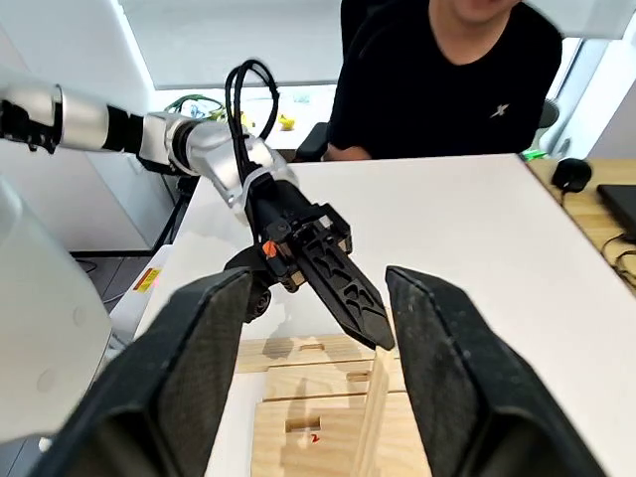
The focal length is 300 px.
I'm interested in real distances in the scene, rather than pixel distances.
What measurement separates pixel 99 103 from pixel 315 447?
0.45 m

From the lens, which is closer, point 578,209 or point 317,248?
point 317,248

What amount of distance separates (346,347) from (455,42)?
0.62 metres

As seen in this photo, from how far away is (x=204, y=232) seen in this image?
54.4cm

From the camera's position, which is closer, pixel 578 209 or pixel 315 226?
pixel 315 226

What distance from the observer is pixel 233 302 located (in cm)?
8.5

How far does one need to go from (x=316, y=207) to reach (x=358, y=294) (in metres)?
0.08

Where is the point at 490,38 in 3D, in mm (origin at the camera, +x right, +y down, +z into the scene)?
(333, -420, 579)

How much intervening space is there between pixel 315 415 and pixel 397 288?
0.27m

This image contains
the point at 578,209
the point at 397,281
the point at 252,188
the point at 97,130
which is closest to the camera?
the point at 397,281

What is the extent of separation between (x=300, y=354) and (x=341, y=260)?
20.7 cm

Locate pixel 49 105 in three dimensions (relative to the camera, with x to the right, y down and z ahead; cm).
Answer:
(-28.0, -15.7, 31.2)

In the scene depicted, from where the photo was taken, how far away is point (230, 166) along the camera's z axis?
30.1cm

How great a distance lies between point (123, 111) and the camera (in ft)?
1.22

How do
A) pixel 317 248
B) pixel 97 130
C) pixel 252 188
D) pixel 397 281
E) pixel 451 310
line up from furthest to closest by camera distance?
pixel 97 130 → pixel 252 188 → pixel 317 248 → pixel 397 281 → pixel 451 310

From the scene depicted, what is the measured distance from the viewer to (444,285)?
0.248 ft

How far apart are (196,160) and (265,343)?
230 mm

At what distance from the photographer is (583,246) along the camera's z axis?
1.578ft

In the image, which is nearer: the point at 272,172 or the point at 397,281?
the point at 397,281

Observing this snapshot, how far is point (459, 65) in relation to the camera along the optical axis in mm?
617

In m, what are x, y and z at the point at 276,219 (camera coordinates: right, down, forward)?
(-0.033, -0.030, 0.246)

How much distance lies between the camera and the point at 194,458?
2.51 inches

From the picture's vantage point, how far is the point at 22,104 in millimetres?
294
